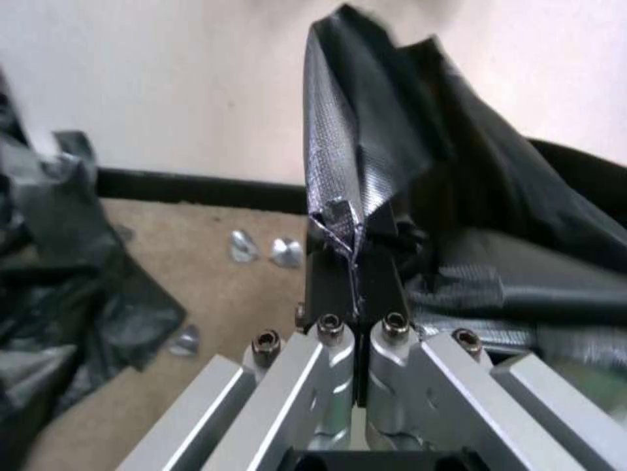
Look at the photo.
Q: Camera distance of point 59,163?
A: About 57.3 centimeters from the camera.
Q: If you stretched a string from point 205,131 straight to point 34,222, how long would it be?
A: That's roughly 28.1 centimeters.
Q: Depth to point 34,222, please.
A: I'd say 49.3 centimeters.
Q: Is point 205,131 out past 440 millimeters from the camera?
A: yes
